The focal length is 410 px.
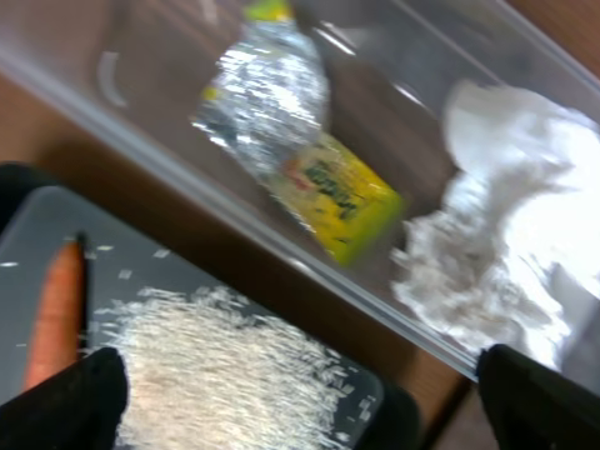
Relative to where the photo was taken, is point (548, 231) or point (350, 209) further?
point (350, 209)

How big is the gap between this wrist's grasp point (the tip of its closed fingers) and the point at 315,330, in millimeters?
167

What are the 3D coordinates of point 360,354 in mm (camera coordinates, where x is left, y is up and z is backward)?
(-39, -84, -263)

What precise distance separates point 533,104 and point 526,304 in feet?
0.330

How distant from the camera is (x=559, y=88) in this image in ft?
0.583

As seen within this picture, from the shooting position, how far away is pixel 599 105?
0.574 feet

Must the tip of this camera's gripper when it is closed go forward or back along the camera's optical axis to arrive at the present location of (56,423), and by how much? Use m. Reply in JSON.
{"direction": "back", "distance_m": 0.025}

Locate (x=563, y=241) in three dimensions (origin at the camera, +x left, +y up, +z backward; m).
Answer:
(-0.134, -0.009, -0.205)

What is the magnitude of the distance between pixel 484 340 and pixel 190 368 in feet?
0.549

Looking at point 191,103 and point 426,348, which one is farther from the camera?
point 426,348

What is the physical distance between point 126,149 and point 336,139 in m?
0.126

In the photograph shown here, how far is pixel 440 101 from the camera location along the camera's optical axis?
243 millimetres

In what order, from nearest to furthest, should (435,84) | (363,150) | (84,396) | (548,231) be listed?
(84,396) < (548,231) < (435,84) < (363,150)

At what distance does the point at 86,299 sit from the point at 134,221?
5.3 cm

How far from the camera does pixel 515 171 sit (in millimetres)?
227

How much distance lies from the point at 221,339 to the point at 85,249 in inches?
3.77

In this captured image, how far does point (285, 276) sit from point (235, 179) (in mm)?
68

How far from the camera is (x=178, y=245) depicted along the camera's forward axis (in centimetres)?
24.6

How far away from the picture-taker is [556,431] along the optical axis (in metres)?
0.070

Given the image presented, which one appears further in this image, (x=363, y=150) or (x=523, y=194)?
(x=363, y=150)

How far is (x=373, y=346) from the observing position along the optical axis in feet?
0.864

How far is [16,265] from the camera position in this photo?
0.231 m

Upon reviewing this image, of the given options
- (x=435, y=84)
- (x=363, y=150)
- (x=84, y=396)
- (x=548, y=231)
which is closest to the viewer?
(x=84, y=396)

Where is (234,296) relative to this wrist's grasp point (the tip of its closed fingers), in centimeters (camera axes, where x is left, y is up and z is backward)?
(3.9, -1.0, -15.2)

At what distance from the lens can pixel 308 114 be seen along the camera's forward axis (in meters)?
0.229

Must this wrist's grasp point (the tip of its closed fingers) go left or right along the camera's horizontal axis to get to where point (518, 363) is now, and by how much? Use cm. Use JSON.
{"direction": "right", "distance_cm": 4.6}

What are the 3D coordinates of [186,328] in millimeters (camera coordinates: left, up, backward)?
(68, -62, -243)
